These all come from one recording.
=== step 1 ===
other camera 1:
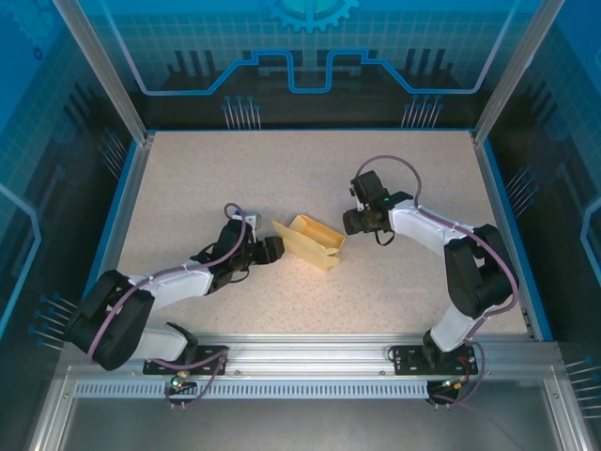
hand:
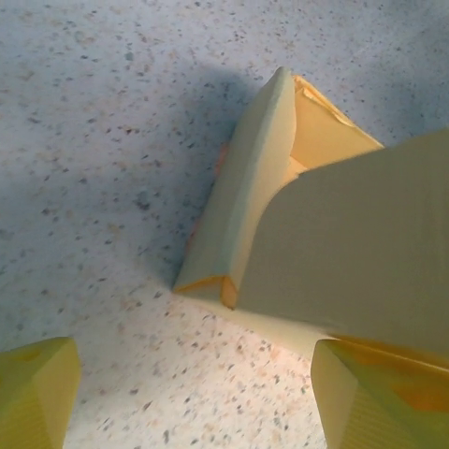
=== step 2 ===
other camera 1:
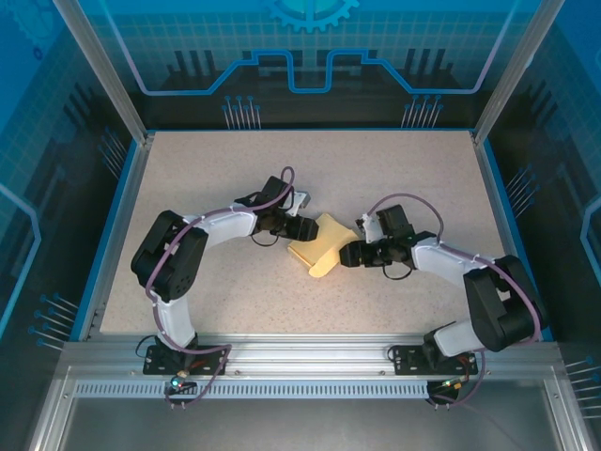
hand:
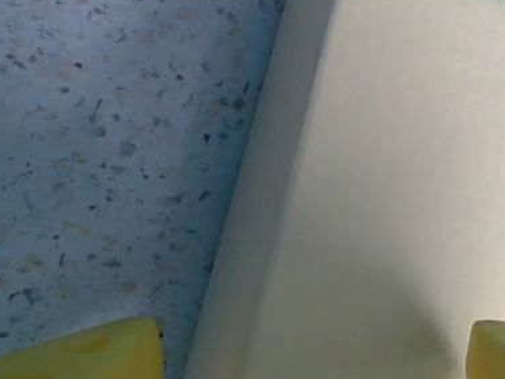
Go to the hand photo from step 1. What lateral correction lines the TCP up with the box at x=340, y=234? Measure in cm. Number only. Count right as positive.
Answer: 3.6
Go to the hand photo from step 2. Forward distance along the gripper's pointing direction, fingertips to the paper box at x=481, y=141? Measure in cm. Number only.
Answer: 2.8
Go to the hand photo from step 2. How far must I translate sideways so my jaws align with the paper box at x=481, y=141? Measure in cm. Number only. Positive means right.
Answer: 3.4
